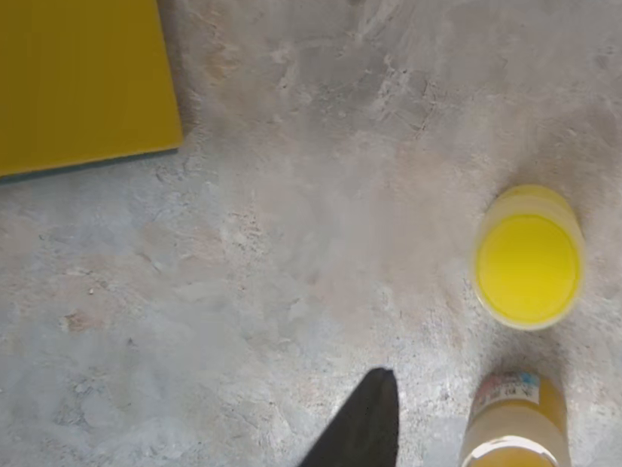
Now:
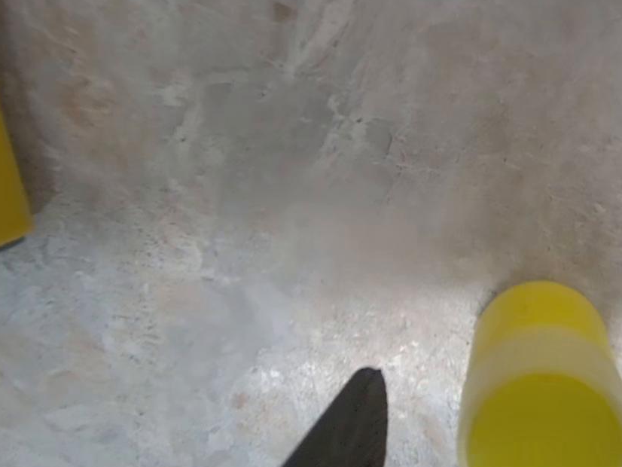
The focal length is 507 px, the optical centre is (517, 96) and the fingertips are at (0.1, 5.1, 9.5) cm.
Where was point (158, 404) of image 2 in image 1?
[256, 281]
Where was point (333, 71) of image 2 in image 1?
[388, 37]
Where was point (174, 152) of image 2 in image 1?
[278, 95]
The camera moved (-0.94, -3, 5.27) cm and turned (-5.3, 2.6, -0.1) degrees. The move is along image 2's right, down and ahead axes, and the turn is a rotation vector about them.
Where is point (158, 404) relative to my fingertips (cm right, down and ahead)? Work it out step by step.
Match in image 1: (256, 281)
Lens distortion: small
Without the rotation = (256, 281) rotated by (5.3, -2.6, 0.1) degrees = (234, 233)
Disparity in y = 233 - 404 = -171 px
Pixels from centre = 233 - 96 = 137 px
Depth = (focal length · move down - pixels from centre · move ahead) / disparity = (507 · (-3) - 137 · 5.27) / (-171) = (-1521 - 721.99) / (-171) = -2242.99 / (-171) = 13.1 cm
Right of the camera ≈ -9.3 cm
Down from the camera ≈ 7.4 cm
From the fingertips = (right, down, depth) - fingertips = (-9.3, 7.4, 13.1) - (0.1, 5.1, 9.5) = (-9.4, 2.3, 3.6) cm
If I closed now, would that point be between the fingertips? no
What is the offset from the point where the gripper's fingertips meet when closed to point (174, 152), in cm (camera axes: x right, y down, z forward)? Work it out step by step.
Match in image 1: (278, 95)
Lens distortion: small
Without the rotation = (278, 95) rotated by (5.3, -2.6, 0.1) degrees = (248, 47)
Disparity in y = 47 - 152 = -105 px
Pixels from centre = 47 - 96 = -49 px
Depth = (focal length · move down - pixels from centre · move ahead) / disparity = (507 · (-3) - (-49) · 5.27) / (-105) = (-1521 - (-258.23)) / (-105) = -1262.77 / (-105) = 12.0 cm
Right of the camera = (x - centre x) · depth / focal length = (174 - 517) · 12.0 / 507 = -8.1 cm
Down from the camera = (y - centre y) · depth / focal length = (152 - 96) · 12.0 / 507 = 1.3 cm
From the fingertips = (right, down, depth) - fingertips = (-8.1, 1.3, 12.0) - (0.1, 5.1, 9.5) = (-8.2, -3.8, 2.5) cm
If I closed now, would that point be between the fingertips? no
